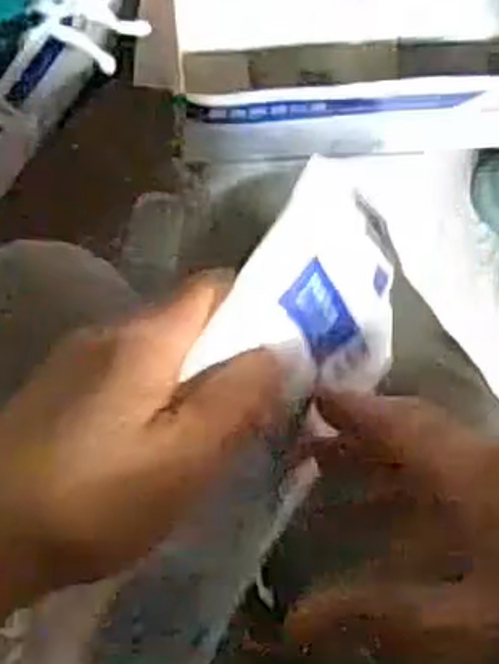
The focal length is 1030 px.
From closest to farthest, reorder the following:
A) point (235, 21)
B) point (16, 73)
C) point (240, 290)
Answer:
point (240, 290) → point (16, 73) → point (235, 21)

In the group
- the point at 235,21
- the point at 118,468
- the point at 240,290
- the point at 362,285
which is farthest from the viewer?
the point at 235,21

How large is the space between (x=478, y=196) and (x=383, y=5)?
29.3cm

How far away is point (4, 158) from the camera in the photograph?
2.097ft

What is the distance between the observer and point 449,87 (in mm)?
644

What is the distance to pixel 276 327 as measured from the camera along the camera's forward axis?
1.120 ft

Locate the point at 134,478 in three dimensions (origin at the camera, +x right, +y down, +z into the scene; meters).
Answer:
(-0.033, 0.042, 0.289)

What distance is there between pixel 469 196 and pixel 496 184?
2.7cm

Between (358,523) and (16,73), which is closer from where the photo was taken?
(358,523)

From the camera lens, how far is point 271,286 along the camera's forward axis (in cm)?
33.7

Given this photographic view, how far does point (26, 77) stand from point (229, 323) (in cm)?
35.0

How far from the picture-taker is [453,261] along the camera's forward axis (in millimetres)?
954

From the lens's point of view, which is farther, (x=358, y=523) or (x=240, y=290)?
(x=358, y=523)

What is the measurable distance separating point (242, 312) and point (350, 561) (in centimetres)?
12.4

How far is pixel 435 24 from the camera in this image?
0.72 metres

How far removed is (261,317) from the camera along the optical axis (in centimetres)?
33.7

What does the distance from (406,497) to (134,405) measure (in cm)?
14.3

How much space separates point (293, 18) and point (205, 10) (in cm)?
6.1

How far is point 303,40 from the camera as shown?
0.72 metres

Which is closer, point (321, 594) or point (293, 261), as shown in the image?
point (293, 261)

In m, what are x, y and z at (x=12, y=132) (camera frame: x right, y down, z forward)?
(-0.144, -0.121, 0.632)

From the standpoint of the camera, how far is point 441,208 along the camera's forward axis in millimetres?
934

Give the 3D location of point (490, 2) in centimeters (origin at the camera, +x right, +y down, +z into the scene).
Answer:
(16.8, -22.9, 72.0)
